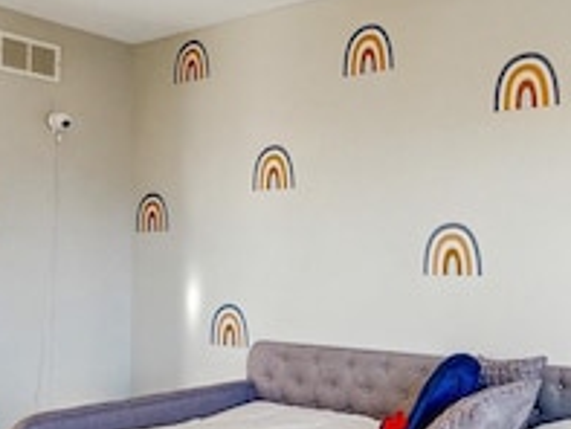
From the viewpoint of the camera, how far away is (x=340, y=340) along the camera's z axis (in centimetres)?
339

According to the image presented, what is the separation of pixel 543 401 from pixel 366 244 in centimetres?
114

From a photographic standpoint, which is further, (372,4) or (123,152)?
(123,152)

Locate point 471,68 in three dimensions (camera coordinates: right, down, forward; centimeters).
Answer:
(78, -61, 293)

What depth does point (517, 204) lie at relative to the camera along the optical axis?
8.92ft

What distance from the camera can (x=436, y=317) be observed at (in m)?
2.99

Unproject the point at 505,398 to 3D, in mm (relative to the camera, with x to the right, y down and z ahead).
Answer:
(670, 561, 2064)

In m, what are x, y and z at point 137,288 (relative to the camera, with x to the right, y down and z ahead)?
(-0.78, 0.44, 4.53)

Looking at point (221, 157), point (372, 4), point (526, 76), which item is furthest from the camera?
point (221, 157)

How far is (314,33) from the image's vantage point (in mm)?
3627

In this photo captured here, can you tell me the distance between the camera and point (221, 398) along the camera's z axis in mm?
3516

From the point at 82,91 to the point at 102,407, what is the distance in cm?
196

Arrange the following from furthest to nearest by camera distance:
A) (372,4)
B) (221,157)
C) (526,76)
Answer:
(221,157) > (372,4) > (526,76)

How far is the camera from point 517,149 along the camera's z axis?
8.98 ft

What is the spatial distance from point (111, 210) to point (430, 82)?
7.12 ft

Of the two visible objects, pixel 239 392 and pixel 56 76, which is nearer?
pixel 239 392

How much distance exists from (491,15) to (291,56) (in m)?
1.16

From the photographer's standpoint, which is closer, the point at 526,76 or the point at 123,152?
the point at 526,76

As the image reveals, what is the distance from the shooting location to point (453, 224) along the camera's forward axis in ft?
9.67

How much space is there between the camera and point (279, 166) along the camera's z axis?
12.3ft

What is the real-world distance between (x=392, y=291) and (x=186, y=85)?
71.5 inches

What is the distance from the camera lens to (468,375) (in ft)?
7.85

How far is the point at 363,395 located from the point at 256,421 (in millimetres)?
468
